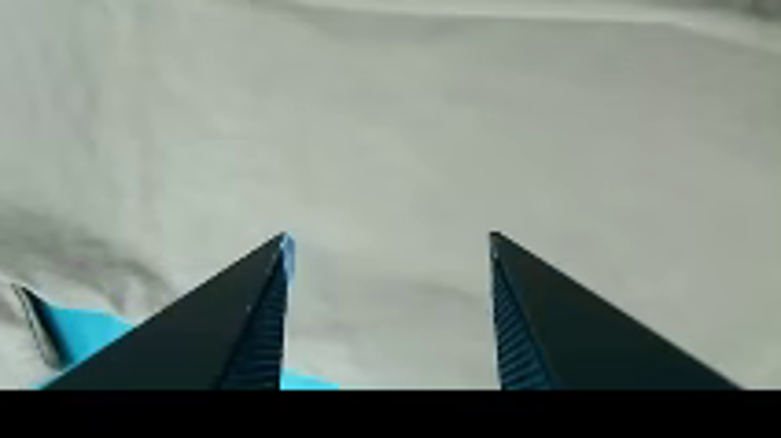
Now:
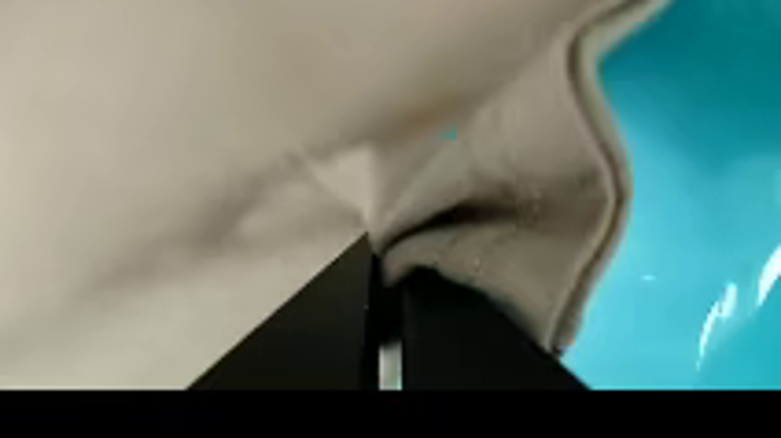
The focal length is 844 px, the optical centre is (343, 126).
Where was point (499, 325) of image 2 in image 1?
on the gripper
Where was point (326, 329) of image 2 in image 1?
on the gripper
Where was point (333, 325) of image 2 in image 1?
on the gripper
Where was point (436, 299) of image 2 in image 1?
on the gripper
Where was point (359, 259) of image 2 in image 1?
on the gripper
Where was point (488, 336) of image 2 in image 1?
on the gripper
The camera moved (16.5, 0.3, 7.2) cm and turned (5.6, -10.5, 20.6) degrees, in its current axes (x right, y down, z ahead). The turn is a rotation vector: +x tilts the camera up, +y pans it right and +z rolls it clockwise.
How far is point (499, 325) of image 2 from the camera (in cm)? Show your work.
Match in image 1: it moves with the camera, so can't triangulate
Depth ≈ 12.3 cm
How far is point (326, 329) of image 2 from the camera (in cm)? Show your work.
Match in image 1: it moves with the camera, so can't triangulate
Depth ≈ 12.1 cm
